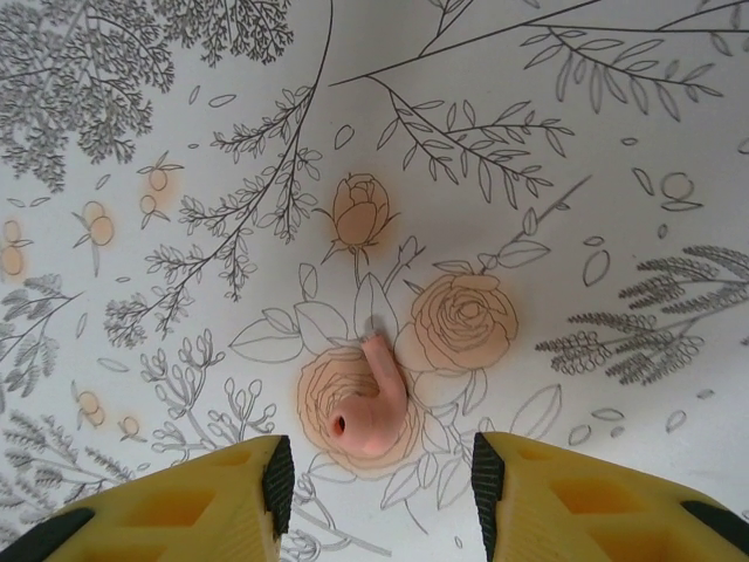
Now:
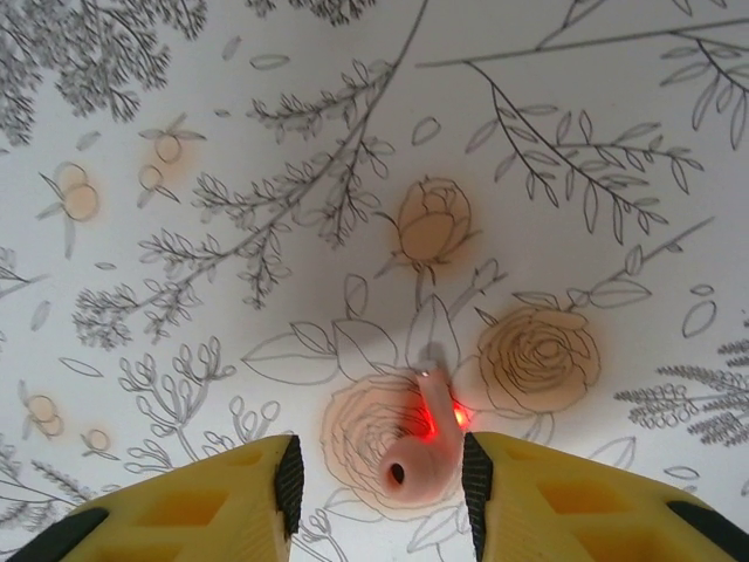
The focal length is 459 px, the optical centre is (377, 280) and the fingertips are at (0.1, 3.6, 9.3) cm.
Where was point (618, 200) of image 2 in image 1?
[507, 171]
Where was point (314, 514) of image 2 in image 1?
[301, 478]
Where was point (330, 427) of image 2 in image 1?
[303, 398]
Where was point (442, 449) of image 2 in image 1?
[392, 409]
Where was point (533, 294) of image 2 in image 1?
[449, 262]
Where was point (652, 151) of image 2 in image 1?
[528, 125]
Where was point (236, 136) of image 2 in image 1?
[205, 162]
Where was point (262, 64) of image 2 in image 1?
[217, 103]
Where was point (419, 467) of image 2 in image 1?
[379, 428]
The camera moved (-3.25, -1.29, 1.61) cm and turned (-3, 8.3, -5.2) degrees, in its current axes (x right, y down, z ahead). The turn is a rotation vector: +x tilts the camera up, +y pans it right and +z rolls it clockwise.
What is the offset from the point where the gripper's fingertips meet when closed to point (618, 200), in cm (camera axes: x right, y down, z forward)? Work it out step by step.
Same point in image 1: (507, 171)
Lens distortion: small
Without the rotation = (507, 171) rotated by (3, -8.3, 5.2) degrees = (449, 158)
Disparity in x = 449 - 618 = -169 px
Pixels from centre = 449 - 377 = 72 px
Depth = (focal length * move right - pixels from centre * move ahead) / disparity = (459 * (-3.25) - 72 * 1.61) / (-169) = (-1491.75 - 115.92) / (-169) = -1607.67 / (-169) = 9.5 cm
Right of the camera = (x - centre x) * depth / focal length = (618 - 377) * 9.5 / 459 = 5.0 cm
Down from the camera = (y - centre y) * depth / focal length = (200 - 280) * 9.5 / 459 = -1.7 cm
Offset = (right, down, depth) - fingertips = (5.0, -1.7, 9.5) - (0.1, 3.6, 9.3) = (4.9, -5.3, 0.2) cm
Would closing now pinch that exact spot? no
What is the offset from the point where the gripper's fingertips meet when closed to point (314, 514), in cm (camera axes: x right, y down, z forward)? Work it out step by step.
Same point in image 1: (301, 478)
Lens distortion: small
Without the rotation = (301, 478) rotated by (3, -8.3, 5.2) degrees = (216, 446)
Disparity in x = 216 - 314 = -98 px
Pixels from centre = 216 - 377 = -161 px
Depth = (focal length * move right - pixels from centre * move ahead) / disparity = (459 * (-3.25) - (-161) * 1.61) / (-98) = (-1491.75 - (-259.21)) / (-98) = -1232.54 / (-98) = 12.6 cm
Right of the camera = (x - centre x) * depth / focal length = (314 - 377) * 12.6 / 459 = -1.7 cm
Down from the camera = (y - centre y) * depth / focal length = (514 - 280) * 12.6 / 459 = 6.4 cm
Offset = (right, down, depth) - fingertips = (-1.7, 6.4, 12.6) - (0.1, 3.6, 9.3) = (-1.8, 2.8, 3.3) cm
Would closing now pinch that exact spot? no
